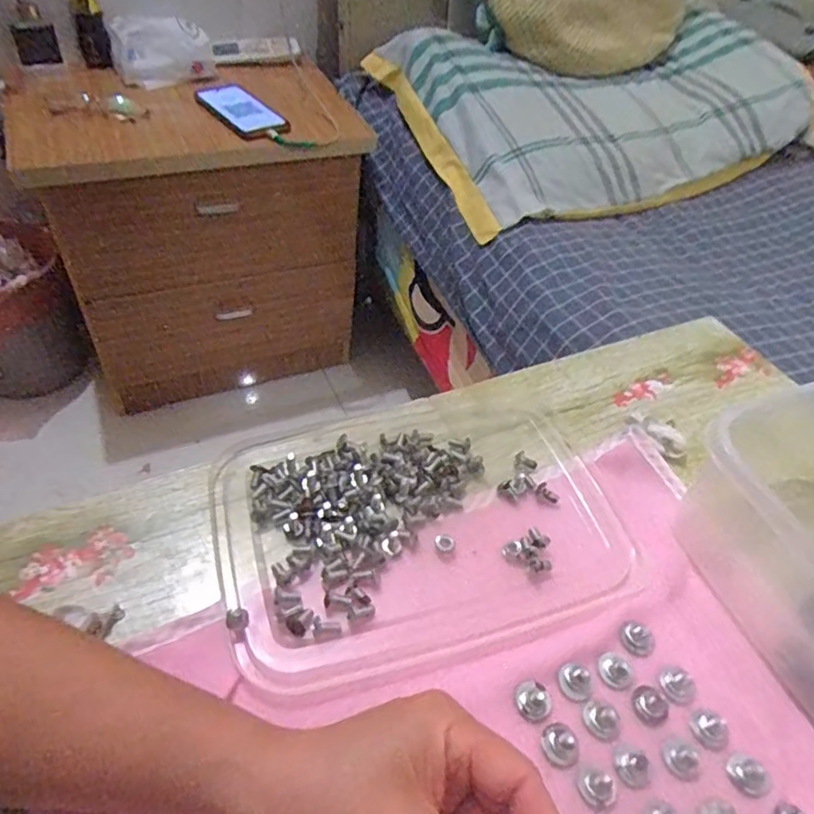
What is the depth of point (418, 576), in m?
0.361
